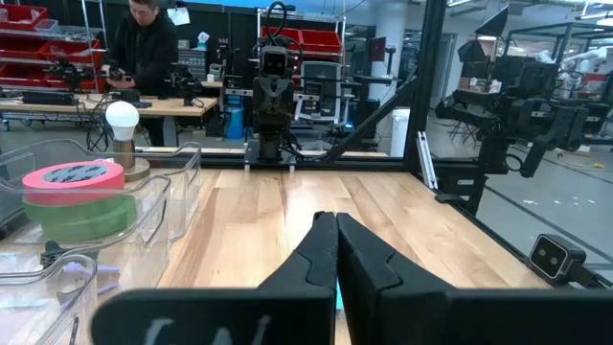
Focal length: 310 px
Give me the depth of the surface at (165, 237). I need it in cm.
About 38.0 cm
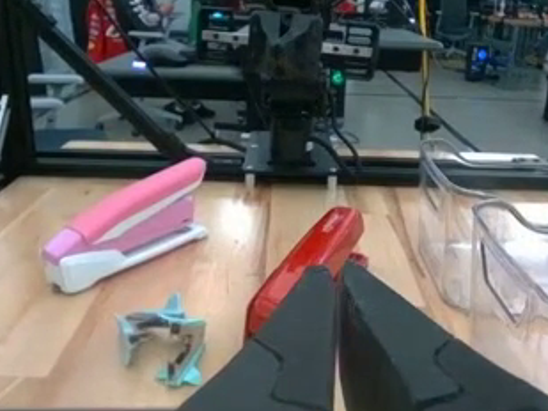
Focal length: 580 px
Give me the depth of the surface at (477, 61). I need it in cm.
About 534.7 cm
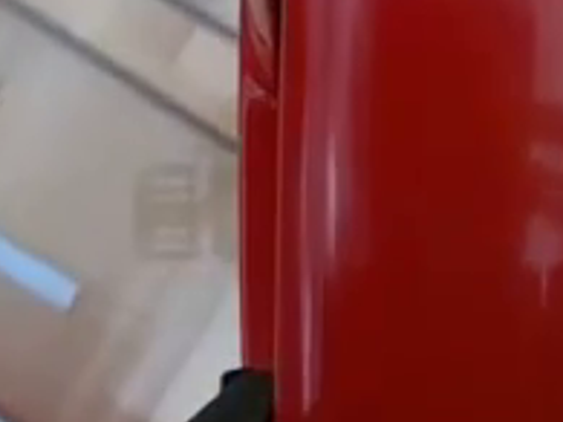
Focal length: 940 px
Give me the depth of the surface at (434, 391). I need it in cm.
About 7.3 cm
